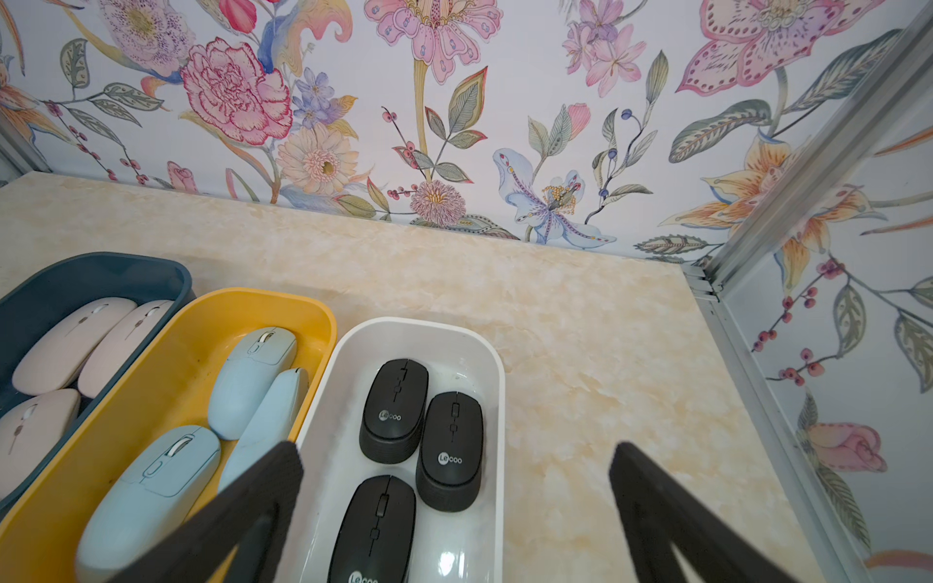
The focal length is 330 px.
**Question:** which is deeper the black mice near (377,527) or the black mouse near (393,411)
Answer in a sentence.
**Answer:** Of the black mice near (377,527) and the black mouse near (393,411), the camera is farther from the black mouse.

